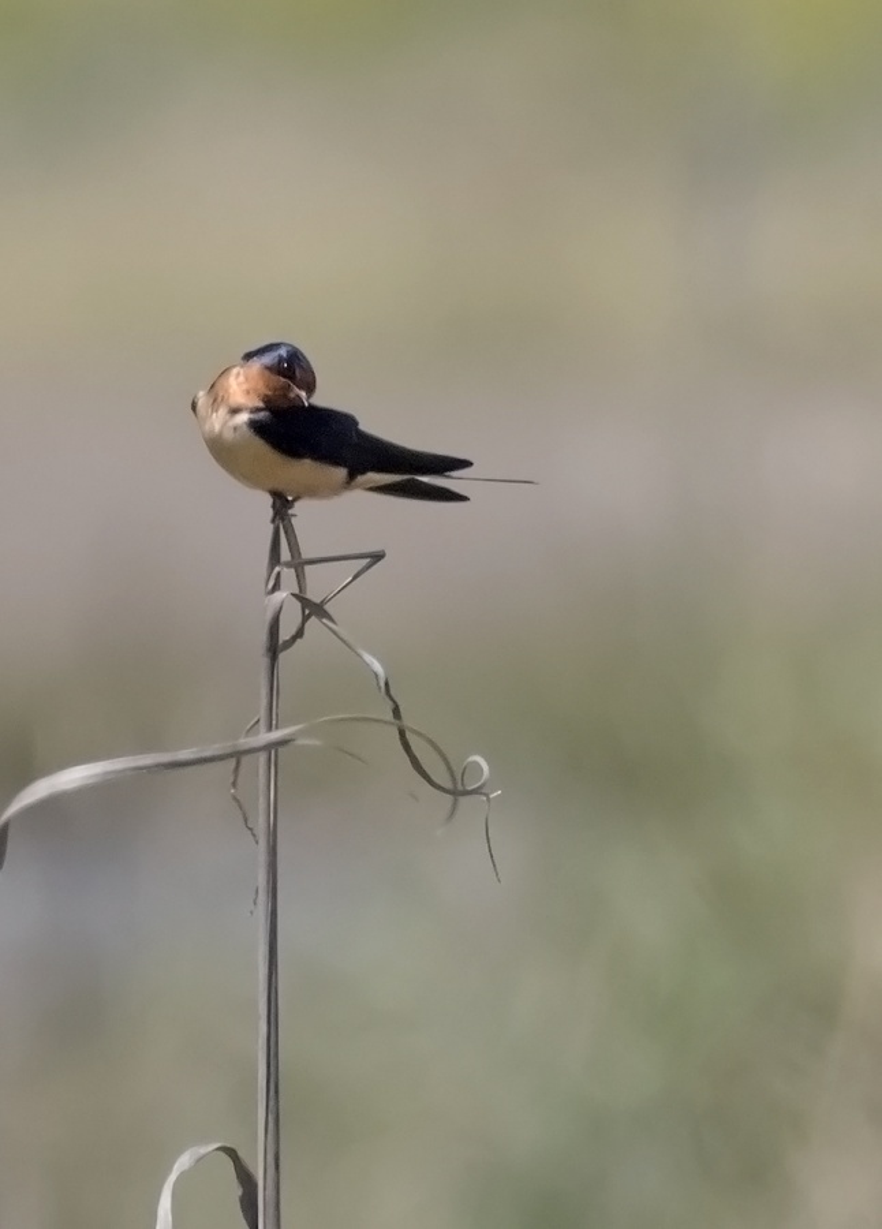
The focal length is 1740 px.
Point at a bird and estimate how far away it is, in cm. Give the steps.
Position in the image: (305, 437)
Edge pixels: (198, 393), (466, 500)
Size in the image = sqrt((466 - 198)^2 + (500 - 393)^2) = 289 px
Real size: about 11.5 cm
Distance from the camera = focal length * real size / size in the image = 1740 * 11.5 / 289 = 69.2 cm
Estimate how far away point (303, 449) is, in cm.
68.7
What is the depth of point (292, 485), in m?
0.69
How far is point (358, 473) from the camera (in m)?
0.71
